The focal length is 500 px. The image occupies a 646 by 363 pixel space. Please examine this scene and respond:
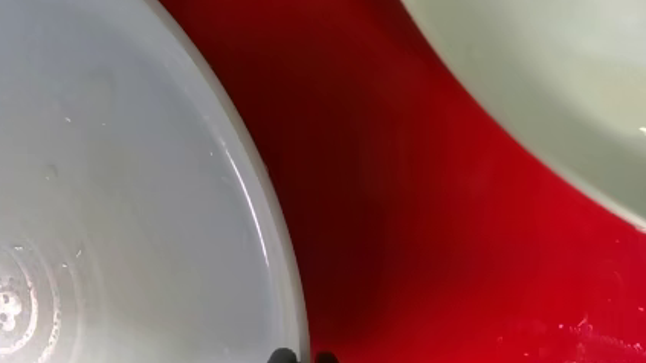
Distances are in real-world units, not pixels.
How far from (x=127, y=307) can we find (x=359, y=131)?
0.072 meters

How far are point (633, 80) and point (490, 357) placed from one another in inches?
2.28

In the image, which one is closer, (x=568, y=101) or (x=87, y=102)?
(x=568, y=101)

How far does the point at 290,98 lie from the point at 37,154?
67 millimetres

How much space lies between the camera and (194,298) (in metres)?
0.116

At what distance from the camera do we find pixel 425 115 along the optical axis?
0.097 metres

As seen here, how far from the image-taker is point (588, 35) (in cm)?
8.5

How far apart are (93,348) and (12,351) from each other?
2.6cm

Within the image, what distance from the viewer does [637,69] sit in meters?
0.085

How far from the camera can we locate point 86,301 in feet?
0.403

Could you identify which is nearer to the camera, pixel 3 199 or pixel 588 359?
pixel 588 359

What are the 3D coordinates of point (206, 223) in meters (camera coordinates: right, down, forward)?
(-0.027, 0.010, 0.112)

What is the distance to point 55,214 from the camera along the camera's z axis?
0.395 feet

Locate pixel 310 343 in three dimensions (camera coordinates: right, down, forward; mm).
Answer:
(-3, 36, 110)

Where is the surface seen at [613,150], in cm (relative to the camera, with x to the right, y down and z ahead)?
(4.8, -0.5, 8.3)

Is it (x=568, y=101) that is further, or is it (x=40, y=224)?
(x=40, y=224)

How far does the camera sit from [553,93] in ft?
0.280

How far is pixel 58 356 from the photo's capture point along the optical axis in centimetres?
12.7

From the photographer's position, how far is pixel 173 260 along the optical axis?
115mm

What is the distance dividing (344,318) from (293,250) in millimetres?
18

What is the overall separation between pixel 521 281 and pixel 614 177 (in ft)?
0.089
